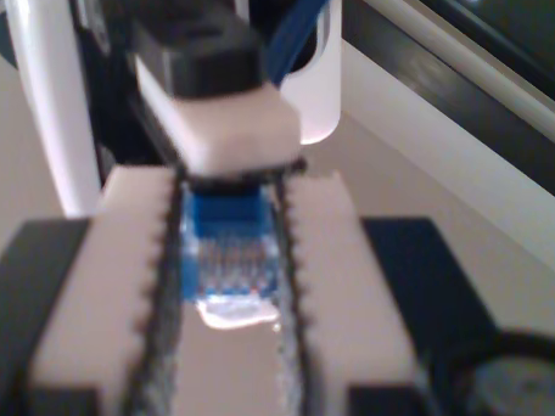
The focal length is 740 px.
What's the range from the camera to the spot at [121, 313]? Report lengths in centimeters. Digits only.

8.1

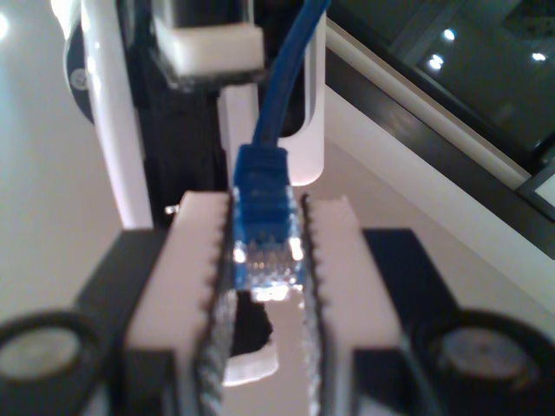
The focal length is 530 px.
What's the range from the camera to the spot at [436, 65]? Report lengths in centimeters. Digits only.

217.0

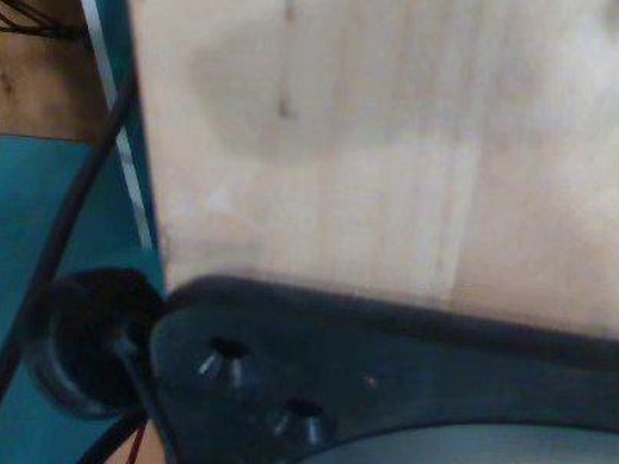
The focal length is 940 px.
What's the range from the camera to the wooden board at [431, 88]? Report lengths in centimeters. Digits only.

10.5

